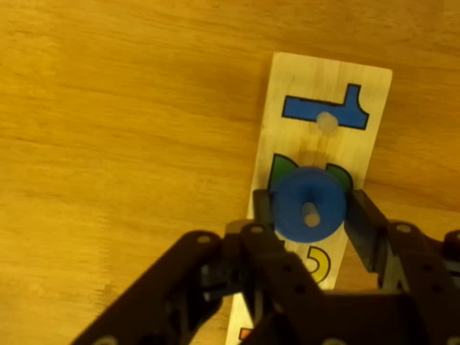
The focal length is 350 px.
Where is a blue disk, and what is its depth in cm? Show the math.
Location: (309, 186)
Opposite edges: (309, 166), (309, 242)
Size in pixels = 242 - 166 = 76 px
Actual size ~ 3.7 cm
Depth = focal length * actual size / size in pixels = 350 * 3.7 / 76 = 17.0 cm
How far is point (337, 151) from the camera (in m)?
0.17
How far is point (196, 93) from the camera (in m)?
0.17
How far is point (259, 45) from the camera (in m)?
0.16
